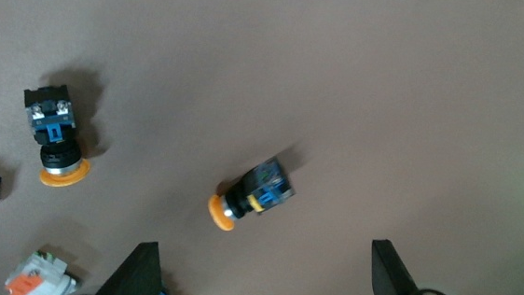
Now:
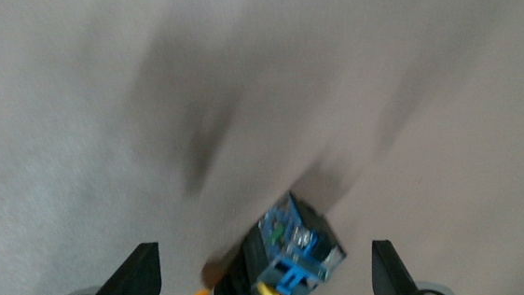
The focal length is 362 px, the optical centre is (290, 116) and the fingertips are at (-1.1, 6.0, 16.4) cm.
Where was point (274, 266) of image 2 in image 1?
[259, 189]
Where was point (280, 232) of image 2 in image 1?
[265, 175]
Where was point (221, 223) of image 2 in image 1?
[235, 164]
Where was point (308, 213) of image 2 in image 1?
[282, 169]
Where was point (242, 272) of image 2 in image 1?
[242, 189]
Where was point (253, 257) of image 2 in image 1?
[249, 183]
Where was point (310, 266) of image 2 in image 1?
[276, 194]
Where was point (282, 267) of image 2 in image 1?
[262, 191]
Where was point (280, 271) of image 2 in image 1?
[261, 192]
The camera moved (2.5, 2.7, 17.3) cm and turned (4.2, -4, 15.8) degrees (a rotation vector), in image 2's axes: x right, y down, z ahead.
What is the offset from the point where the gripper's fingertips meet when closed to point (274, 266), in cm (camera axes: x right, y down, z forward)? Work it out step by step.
Same point in image 1: (259, 189)
Lens distortion: small
Without the rotation = (259, 189) rotated by (-4.2, 4, -15.8) degrees = (309, 219)
Disparity in y = 219 - 266 = -47 px
Pixels from centre = 219 - 116 = 103 px
Depth = (focal length · move down - pixels from centre · move ahead) / disparity = (362 · 2.7 - 103 · 17.3) / (-47) = (977.4 - 1781.9) / (-47) = -804.5 / (-47) = 17.1 cm
Right of the camera = (x - centre x) · depth / focal length = (274 - 290) · 17.1 / 362 = -0.8 cm
Down from the camera = (y - centre y) · depth / focal length = (266 - 116) · 17.1 / 362 = 7.1 cm
From the fingertips = (right, down, depth) - fingertips = (-0.8, 7.1, 17.1) - (-1.1, 6.0, 16.4) = (0.3, 1.1, 0.7) cm
Between the fingers? maybe
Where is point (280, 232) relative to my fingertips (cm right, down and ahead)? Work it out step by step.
Same point in image 1: (265, 175)
Lens distortion: small
Without the rotation = (265, 175) rotated by (-4.2, 4, -15.8) degrees = (311, 203)
Disparity in x = 311 - 280 = 31 px
Pixels from centre = 311 - 290 = 21 px
Depth = (focal length · move right - pixels from centre · move ahead) / disparity = (362 · 2.5 - 21 · 17.3) / 31 = (905 - 363.3) / 31 = 541.7 / 31 = 17.5 cm
Right of the camera = (x - centre x) · depth / focal length = (280 - 290) · 17.5 / 362 = -0.5 cm
Down from the camera = (y - centre y) · depth / focal length = (232 - 116) · 17.5 / 362 = 5.6 cm
From the fingertips = (right, down, depth) - fingertips = (-0.5, 5.6, 17.5) - (-1.1, 6.0, 16.4) = (0.6, -0.4, 1.1) cm
Between the fingers? maybe
